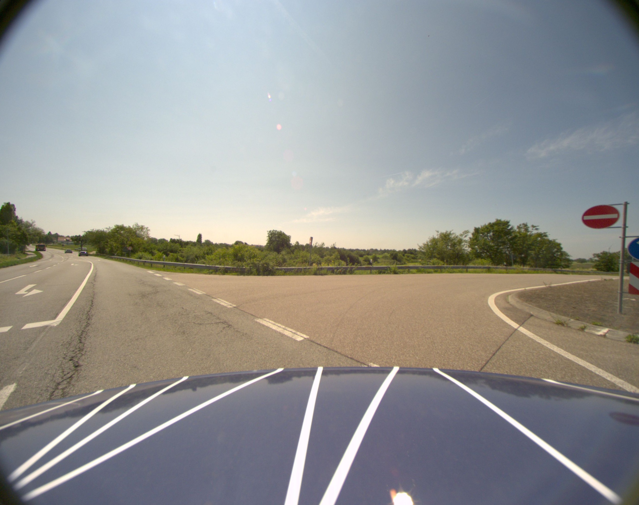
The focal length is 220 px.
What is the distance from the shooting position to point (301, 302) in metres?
7.53

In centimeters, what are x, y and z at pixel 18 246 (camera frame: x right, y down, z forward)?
(-6589, -192, 4895)

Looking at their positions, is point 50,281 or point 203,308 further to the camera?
point 50,281

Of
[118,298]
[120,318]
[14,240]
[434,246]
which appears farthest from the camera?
[14,240]

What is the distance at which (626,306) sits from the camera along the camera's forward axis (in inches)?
260

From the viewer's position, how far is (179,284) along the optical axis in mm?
11815

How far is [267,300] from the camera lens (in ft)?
26.0

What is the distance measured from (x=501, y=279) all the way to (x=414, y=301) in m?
11.5

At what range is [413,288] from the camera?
34.9 feet

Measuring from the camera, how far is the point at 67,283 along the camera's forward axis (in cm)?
1214

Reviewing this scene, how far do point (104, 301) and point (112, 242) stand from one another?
74.7 m

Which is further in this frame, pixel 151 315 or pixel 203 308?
pixel 203 308

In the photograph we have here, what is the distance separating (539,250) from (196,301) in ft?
207

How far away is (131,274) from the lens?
1672 centimetres

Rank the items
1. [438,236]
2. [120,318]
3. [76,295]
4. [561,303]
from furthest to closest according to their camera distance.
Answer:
[438,236], [76,295], [561,303], [120,318]

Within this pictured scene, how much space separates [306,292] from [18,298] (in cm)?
1077

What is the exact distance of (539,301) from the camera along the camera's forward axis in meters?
7.28

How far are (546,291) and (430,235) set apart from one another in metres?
23.7

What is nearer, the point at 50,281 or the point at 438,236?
the point at 50,281

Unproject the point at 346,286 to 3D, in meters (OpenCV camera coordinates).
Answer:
(1.29, 1.54, 11.11)

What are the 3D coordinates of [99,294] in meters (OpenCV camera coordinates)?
(-8.90, 1.59, 9.02)

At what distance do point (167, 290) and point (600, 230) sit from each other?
14690 mm

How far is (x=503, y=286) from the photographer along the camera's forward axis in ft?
39.1
